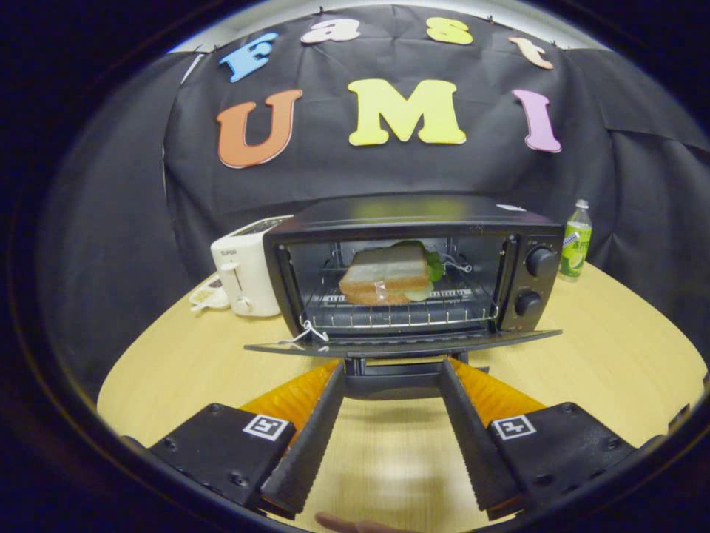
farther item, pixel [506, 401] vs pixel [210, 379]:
pixel [210, 379]
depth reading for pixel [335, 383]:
11.8 cm
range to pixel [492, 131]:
55.7 cm
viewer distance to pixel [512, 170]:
57.9 cm
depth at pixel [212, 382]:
23.2 cm
